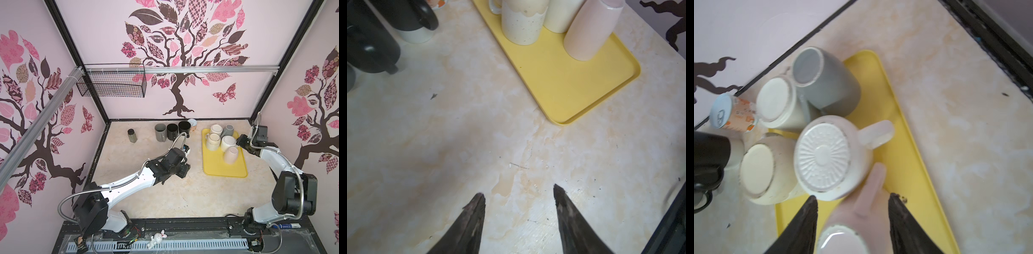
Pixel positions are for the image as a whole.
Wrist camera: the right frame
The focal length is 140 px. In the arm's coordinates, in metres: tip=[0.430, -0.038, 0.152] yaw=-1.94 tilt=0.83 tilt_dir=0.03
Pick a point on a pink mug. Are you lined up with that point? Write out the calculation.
Pink mug: pixel (865, 211)
Spot straight below the gripper: (875, 186)
Gap right in the image ≈ -0.006 m
Gap up in the image ≈ -0.017 m
Image right, in the arm's axes = (cos(yaw), sin(yaw)) = (cos(-1.94), sin(-1.94)) = (-0.361, -0.933)
Image up, in the arm's axes = (-sin(yaw), cos(yaw)) = (0.933, -0.361)
Move = gap right · image right + gap up · image up = -0.006 · (-0.361, -0.933) + (-0.017) · (0.933, -0.361) = (-0.014, 0.012) m
Goal = tip + move = (0.430, -0.038) + (-0.014, 0.012) = (0.416, -0.026) m
Distance to move = √((-0.014)² + 0.012²) = 0.018 m
Lined up (within 0.02 m)? 0.018 < 0.02, so yes
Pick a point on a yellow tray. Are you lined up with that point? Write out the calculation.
Yellow tray: pixel (907, 164)
Spot straight below the gripper: (875, 186)
Gap right in the image ≈ 0.033 m
Gap up in the image ≈ 0.022 m
Image right, in the arm's axes = (cos(yaw), sin(yaw)) = (cos(-1.94), sin(-1.94)) = (-0.361, -0.933)
Image up, in the arm's axes = (-sin(yaw), cos(yaw)) = (0.933, -0.361)
Move = gap right · image right + gap up · image up = 0.033 · (-0.361, -0.933) + 0.022 · (0.933, -0.361) = (0.009, -0.039) m
Goal = tip + move = (0.430, -0.038) + (0.009, -0.039) = (0.439, -0.077) m
Distance to move = √(0.009² + (-0.039)²) = 0.040 m
Lined up (within 0.02 m)? 0.040 ≥ 0.02, so no
